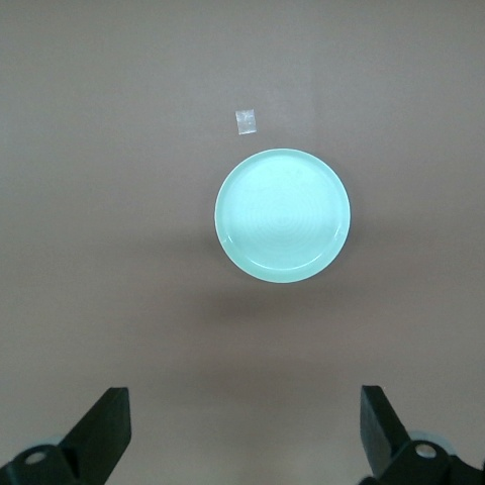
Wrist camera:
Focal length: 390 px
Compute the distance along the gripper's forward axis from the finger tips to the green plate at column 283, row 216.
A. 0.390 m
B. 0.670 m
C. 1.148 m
A
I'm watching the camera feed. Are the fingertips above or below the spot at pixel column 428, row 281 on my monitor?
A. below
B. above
A
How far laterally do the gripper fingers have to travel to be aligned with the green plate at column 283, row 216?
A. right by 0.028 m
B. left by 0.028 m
A
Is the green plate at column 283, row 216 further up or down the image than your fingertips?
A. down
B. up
B
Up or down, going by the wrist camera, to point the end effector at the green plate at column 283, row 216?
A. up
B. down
A
